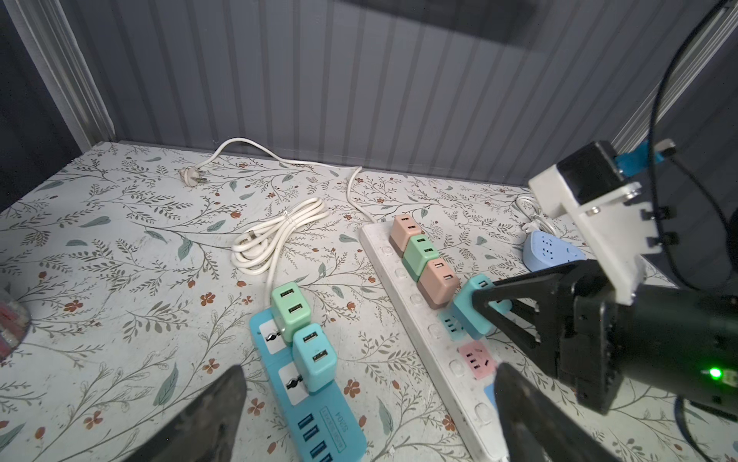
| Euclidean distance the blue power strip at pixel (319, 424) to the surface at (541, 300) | 0.199 m |
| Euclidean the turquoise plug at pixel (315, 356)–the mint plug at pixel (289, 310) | 0.048 m |
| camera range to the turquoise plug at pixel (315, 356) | 0.216 m |
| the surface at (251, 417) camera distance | 0.240 m |
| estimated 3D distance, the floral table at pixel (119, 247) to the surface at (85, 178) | 0.184 m |
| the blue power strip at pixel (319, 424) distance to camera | 0.220 m |
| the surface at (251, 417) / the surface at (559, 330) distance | 0.264 m |
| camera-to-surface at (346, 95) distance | 0.542 m |
